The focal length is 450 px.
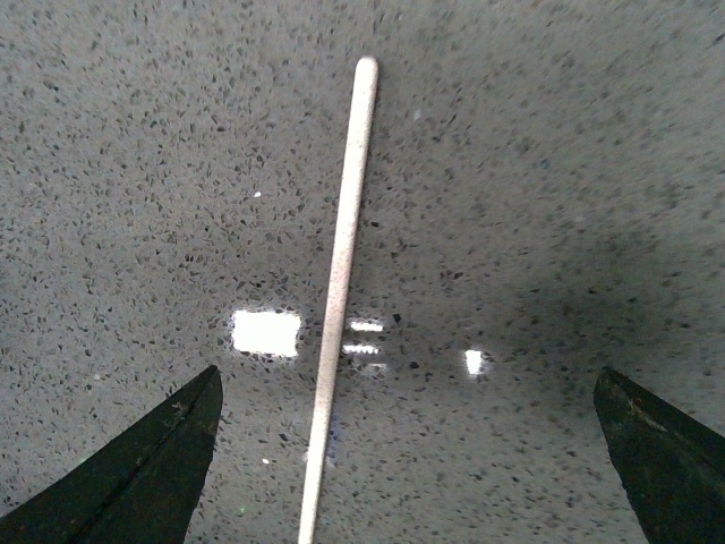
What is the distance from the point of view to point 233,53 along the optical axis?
15.6 centimetres

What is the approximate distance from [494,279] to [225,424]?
0.373 ft

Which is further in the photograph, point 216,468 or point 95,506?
point 216,468

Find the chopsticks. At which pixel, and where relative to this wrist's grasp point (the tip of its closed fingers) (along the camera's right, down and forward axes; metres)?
[339,272], offset (-0.016, -0.024, 0.055)

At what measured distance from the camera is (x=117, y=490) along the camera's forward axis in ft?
0.209

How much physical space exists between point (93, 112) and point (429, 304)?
0.466 feet

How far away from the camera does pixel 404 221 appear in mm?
155

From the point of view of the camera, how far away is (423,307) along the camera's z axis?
0.518 feet

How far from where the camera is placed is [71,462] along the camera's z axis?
0.598 ft

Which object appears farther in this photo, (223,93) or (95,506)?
(223,93)

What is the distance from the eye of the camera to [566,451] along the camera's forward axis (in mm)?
157

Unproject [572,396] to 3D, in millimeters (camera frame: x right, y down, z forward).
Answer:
(72, 41, 155)

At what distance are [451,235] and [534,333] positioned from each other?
44 mm

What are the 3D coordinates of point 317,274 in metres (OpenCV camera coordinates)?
(-0.016, -0.001, 0.161)

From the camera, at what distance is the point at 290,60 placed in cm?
15.4

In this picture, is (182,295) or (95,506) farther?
(182,295)

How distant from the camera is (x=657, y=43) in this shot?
0.139 meters
